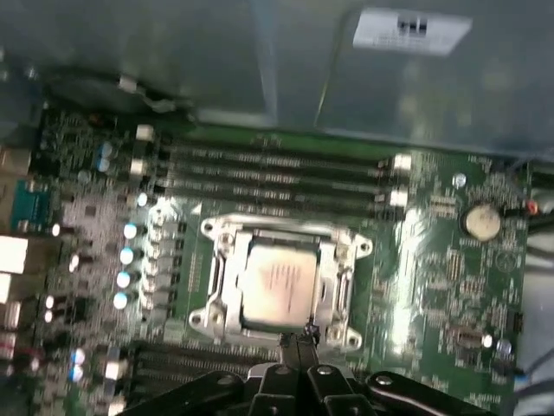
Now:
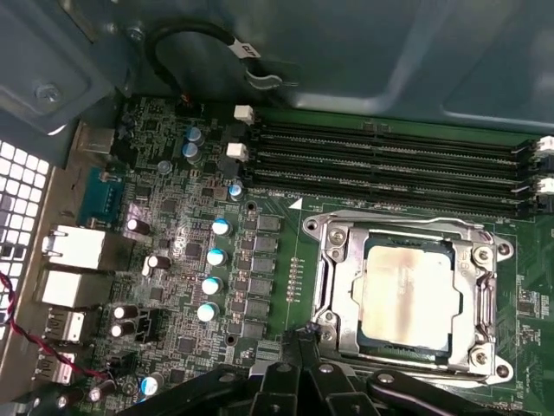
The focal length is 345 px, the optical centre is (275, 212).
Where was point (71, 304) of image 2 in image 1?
[4, 301]
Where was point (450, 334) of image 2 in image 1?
[312, 315]
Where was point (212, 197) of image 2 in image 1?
[126, 203]
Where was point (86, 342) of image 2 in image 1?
[28, 324]
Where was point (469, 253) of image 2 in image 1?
[333, 252]
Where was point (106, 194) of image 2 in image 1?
[33, 202]
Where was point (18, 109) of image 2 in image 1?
out of view
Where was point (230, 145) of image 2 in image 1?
[133, 163]
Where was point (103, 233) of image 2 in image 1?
[26, 241]
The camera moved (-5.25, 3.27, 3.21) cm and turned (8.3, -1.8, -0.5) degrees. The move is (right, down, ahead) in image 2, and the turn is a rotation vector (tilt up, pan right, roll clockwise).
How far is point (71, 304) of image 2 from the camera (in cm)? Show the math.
In image 1: (4, 301)
Lens distortion: small
Without the rotation = (4, 301) rotated by (-8.3, 1.8, 0.5) degrees = (8, 351)
Shift in x = 8 - 71 = -63 px
Pixels from centre = 8 - 275 = -267 px
Depth = (focal length × move right - pixels from centre × move ahead) / shift = (345 × (-5.25) - (-267) × 3.21) / (-63) = (-1811.25 - (-857.07)) / (-63) = -954.18 / (-63) = 15.1 cm
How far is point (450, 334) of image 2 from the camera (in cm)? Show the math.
In image 1: (312, 315)
Lens distortion: small
Without the rotation = (312, 315) rotated by (-8.3, 1.8, 0.5) degrees = (324, 373)
Shift in x = 324 - 450 = -126 px
Pixels from centre = 324 - 275 = 49 px
Depth = (focal length × move right - pixels from centre × move ahead) / shift = (345 × (-5.25) - 49 × 3.21) / (-126) = (-1811.25 - 157.29) / (-126) = -1968.54 / (-126) = 15.6 cm
